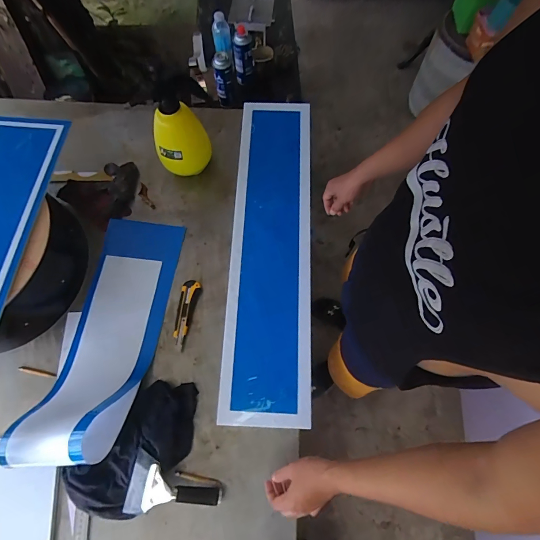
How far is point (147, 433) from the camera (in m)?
0.65
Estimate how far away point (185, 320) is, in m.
0.77
